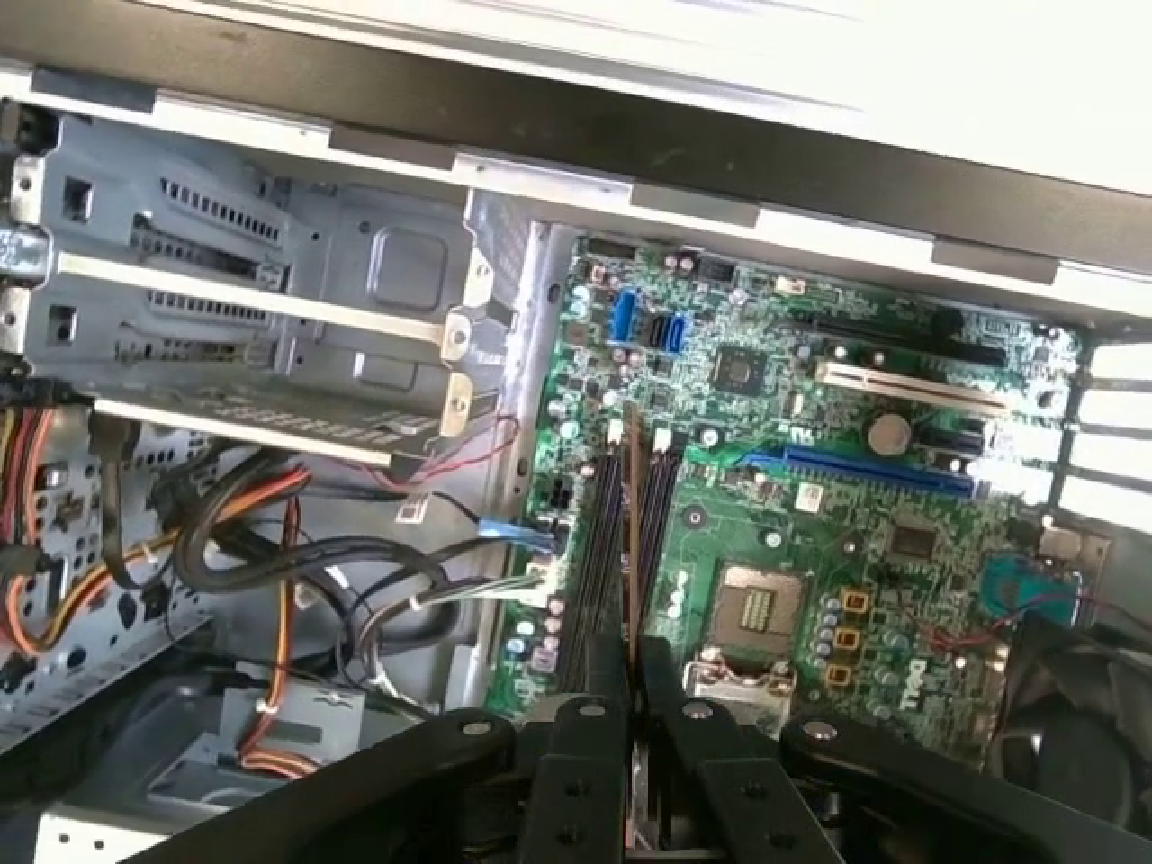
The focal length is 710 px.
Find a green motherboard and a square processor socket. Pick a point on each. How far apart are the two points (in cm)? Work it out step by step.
Green motherboard: pixel (854, 440), depth ~ 33.5 cm
Square processor socket: pixel (758, 602), depth ~ 34.2 cm
Offset across the image ~ 8.9 cm
Depth offset = 34.2 - 33.5 = 0.7 cm
Total distance = sqrt(offset across the image**2 + depth offset**2) = sqrt(8.9**2 + 0.7**2) = 8.9 cm
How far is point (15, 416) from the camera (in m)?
0.20
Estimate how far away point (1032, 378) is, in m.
0.33
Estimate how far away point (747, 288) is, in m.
0.33
